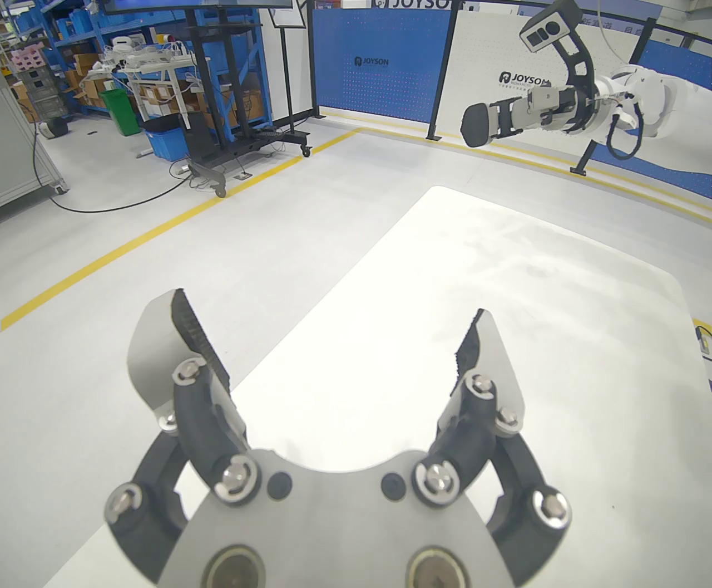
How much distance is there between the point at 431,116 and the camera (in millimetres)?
2741

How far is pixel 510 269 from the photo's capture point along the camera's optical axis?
19.73 inches

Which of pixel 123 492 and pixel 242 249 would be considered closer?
pixel 123 492

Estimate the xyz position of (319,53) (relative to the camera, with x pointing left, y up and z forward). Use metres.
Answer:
(0.245, 2.803, 2.906)

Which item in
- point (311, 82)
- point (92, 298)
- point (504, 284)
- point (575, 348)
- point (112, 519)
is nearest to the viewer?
point (112, 519)

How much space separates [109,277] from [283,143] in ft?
6.86

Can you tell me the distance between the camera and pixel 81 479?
2.431 feet

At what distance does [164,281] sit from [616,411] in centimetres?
163.5

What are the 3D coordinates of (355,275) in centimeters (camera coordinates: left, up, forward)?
(-2.6, 4.1, 46.8)

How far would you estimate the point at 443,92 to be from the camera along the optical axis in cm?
254.2

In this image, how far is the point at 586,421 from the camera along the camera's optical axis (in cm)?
31.4

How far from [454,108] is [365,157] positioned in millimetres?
1089

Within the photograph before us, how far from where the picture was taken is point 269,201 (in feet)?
6.21

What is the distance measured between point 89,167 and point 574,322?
366.0cm

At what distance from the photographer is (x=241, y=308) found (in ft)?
4.02

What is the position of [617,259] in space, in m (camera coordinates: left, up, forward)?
(-0.606, 0.086, 0.544)

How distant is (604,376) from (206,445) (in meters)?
0.51

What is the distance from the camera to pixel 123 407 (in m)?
0.91

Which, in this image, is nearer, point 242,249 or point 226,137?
point 242,249

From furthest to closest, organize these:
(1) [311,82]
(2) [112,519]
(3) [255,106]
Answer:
(1) [311,82] > (3) [255,106] > (2) [112,519]

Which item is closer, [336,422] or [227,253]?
[336,422]

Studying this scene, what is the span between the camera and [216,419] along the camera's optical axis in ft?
0.24

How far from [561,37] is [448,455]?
48.2cm
